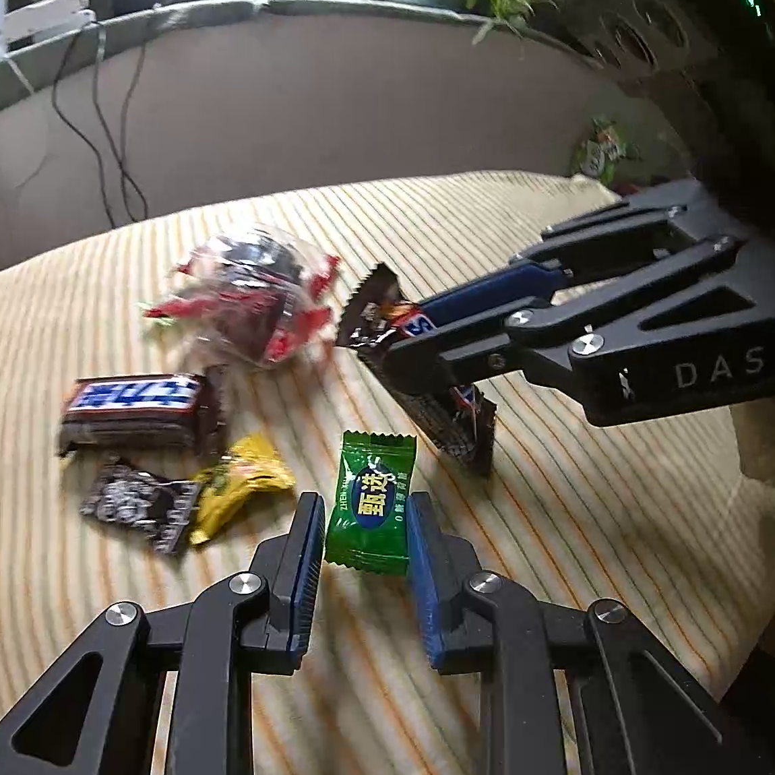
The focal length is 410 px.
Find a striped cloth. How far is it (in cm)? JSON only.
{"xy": [647, 514], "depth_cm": 14.1}
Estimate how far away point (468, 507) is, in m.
0.142
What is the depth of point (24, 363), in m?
0.163
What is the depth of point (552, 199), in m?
0.334
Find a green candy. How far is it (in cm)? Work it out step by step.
Position in the image: (366, 529)
Opposite edges: (365, 570), (375, 434)
Span in the image = √((375 - 365)² + (570 - 434)²) = 136 px
True span ≈ 3.9 cm
Distance = focal length × true span / span in the image = 410 × 3.9 / 136 = 11.8 cm
